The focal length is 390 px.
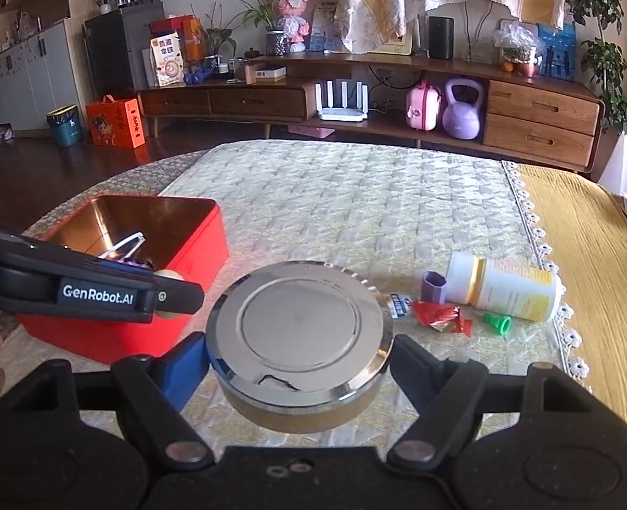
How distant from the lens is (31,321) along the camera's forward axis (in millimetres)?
296

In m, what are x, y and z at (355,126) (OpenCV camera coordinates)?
(0.201, -0.607, 1.768)

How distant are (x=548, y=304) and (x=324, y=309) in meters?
0.25

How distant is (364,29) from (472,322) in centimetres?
176.8

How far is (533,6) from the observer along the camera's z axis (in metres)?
1.25

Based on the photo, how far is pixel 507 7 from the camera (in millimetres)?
1266

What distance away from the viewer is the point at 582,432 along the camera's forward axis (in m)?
0.05

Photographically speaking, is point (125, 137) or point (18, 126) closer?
point (125, 137)

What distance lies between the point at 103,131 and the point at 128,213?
2.29 meters

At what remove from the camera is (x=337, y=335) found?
0.384ft

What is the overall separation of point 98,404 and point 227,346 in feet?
0.15

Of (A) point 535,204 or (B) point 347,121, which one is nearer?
(A) point 535,204

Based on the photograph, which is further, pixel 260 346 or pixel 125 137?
pixel 125 137

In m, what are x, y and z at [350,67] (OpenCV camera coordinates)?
(0.184, -0.914, 1.736)

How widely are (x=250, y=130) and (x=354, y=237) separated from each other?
6.120ft

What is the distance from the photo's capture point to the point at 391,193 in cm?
51.3

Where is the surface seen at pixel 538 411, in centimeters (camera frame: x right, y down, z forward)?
(4.6, 3.1, 6.4)

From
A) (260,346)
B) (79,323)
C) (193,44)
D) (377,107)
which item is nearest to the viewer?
(260,346)

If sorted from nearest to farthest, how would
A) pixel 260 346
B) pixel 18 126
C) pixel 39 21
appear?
pixel 260 346, pixel 39 21, pixel 18 126

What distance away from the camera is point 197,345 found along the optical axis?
0.382 feet

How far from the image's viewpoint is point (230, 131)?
7.079 feet

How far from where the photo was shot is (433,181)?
0.54m

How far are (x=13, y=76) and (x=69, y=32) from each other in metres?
1.18
